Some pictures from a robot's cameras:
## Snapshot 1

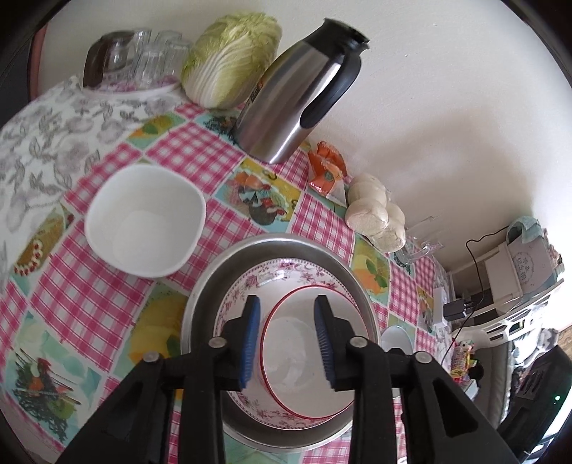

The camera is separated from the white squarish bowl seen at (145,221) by 0.214 m.
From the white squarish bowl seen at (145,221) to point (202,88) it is 0.252 m.
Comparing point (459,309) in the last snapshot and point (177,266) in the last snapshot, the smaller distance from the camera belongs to point (177,266) in the last snapshot.
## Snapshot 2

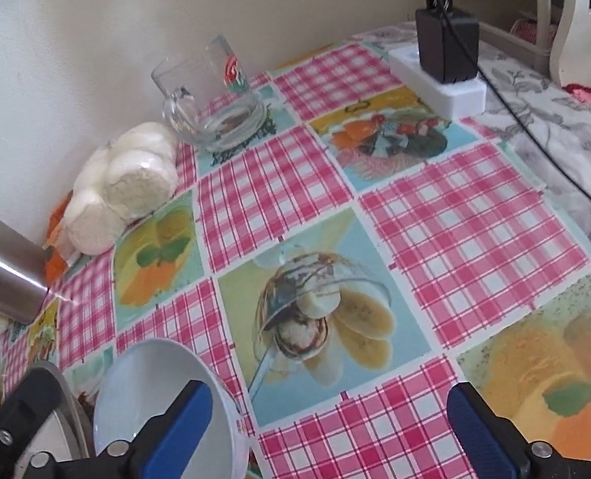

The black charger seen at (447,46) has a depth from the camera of 0.194 m.
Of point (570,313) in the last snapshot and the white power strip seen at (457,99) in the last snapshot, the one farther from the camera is the white power strip seen at (457,99) in the last snapshot.
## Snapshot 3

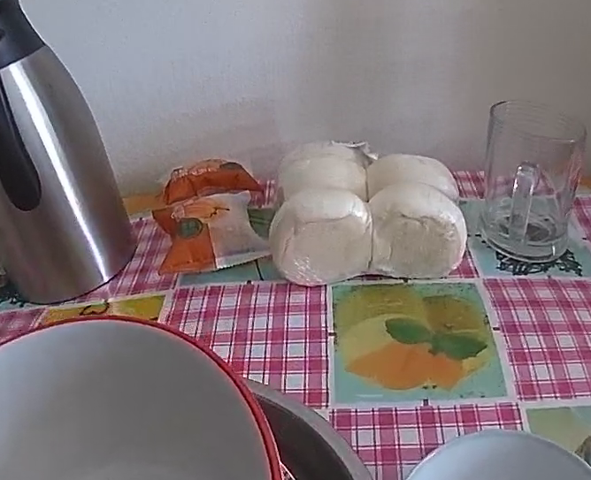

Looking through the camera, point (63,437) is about 0.146 m away.
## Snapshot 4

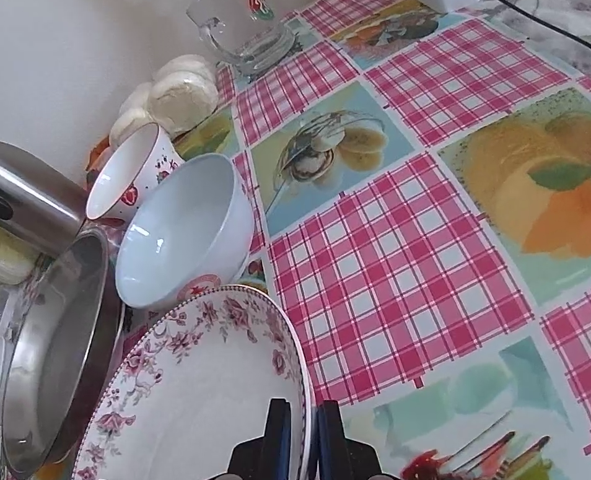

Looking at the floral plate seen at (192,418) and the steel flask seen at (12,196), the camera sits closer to the floral plate.
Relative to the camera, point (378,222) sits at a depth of 0.216 m.
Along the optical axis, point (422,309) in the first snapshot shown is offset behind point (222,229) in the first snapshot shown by 0.182 m.
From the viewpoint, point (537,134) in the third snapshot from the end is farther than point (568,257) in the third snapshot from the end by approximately 0.056 m.
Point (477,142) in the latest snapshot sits 0.208 m from the camera.
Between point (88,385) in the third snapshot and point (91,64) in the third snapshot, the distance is 0.482 m.
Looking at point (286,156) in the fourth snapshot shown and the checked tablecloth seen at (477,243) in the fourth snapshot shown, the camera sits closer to the checked tablecloth seen at (477,243) in the fourth snapshot shown.
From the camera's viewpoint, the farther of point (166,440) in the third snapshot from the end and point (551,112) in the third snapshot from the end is point (551,112) in the third snapshot from the end.
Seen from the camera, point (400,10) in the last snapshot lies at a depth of 0.347 m.
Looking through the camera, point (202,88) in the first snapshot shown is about 0.284 m away.
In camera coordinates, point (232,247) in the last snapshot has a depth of 0.209 m.
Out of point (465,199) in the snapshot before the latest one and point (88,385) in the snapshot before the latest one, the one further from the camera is point (465,199) in the snapshot before the latest one.
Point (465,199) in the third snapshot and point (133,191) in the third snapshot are 0.369 m apart.
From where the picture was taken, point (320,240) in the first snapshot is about 0.351 m away.
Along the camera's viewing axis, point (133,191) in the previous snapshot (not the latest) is 0.625 m out.
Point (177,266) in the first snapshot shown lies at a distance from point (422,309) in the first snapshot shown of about 0.532 m.
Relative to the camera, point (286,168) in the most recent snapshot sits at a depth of 0.292 m.
